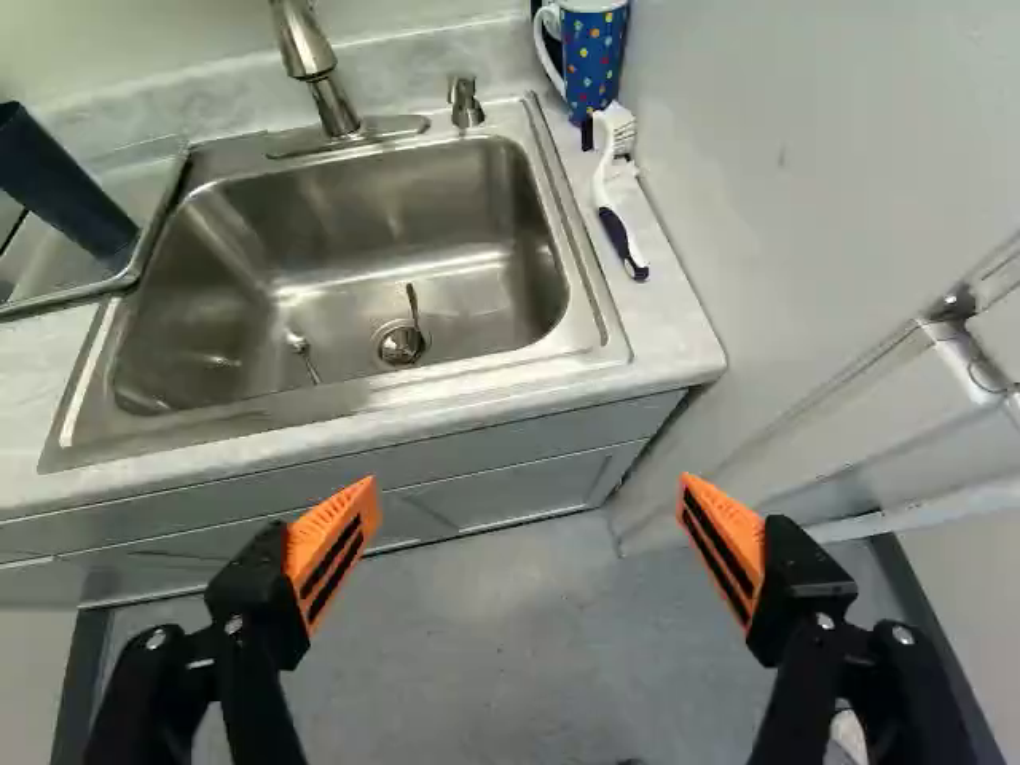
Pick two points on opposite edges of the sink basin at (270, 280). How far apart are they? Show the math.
True span ≈ 60.5 cm
Edges: (101, 311), (582, 223)
Span in pixels = √((582 − 101)² + (311 − 223)²) = 489 px
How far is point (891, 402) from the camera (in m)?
0.226
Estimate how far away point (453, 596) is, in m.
1.046
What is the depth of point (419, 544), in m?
1.072
